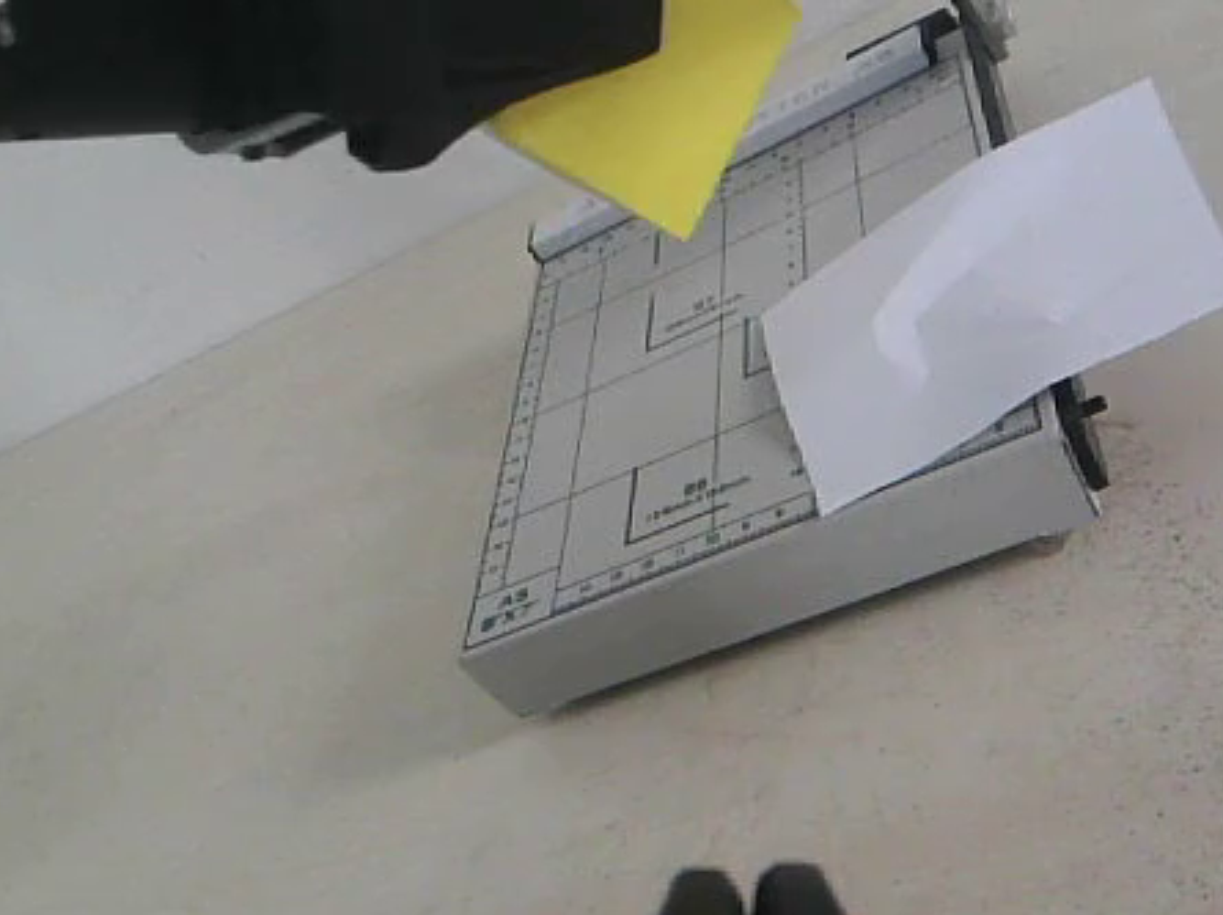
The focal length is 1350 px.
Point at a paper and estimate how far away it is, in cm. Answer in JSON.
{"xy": [1073, 245], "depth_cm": 35.5}
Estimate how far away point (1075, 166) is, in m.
0.378
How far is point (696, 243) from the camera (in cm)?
47.1
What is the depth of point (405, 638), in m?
0.475
